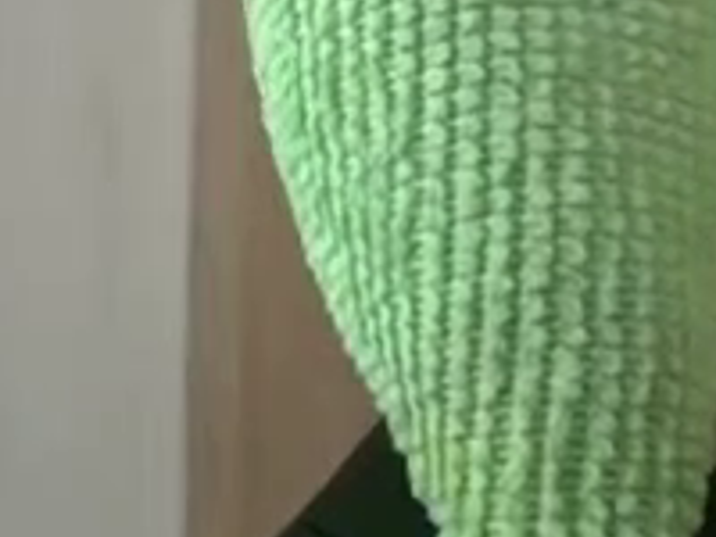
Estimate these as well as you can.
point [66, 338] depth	0.115 m
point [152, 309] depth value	0.113 m
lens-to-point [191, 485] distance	0.112 m
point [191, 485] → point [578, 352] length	0.049 m
